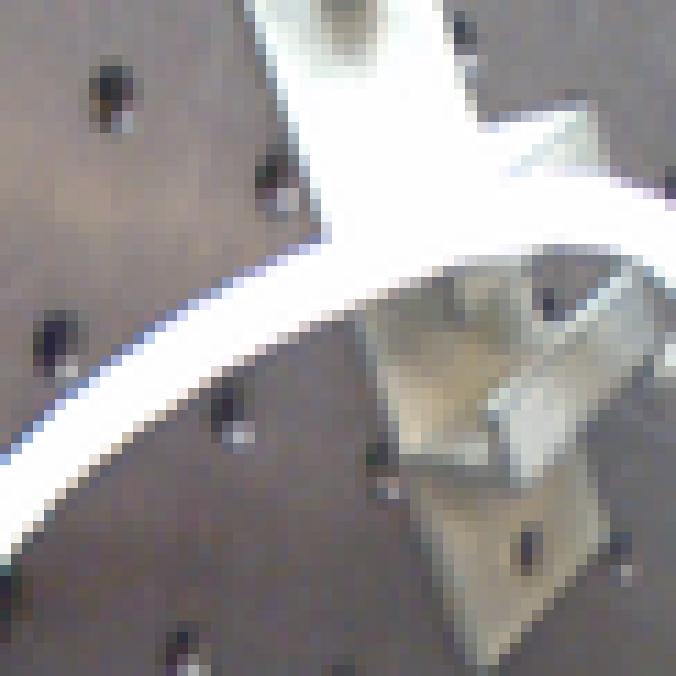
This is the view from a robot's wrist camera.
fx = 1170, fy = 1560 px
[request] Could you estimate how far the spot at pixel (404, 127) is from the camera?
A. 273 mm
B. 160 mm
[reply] B
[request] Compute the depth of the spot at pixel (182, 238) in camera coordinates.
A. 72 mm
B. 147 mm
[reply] B
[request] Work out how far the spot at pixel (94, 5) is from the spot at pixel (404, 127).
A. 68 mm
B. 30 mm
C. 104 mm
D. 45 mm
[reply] D
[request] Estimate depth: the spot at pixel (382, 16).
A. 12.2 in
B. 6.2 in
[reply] B
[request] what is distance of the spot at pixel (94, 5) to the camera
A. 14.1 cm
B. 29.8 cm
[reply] A
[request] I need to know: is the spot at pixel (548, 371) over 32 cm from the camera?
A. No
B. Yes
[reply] A
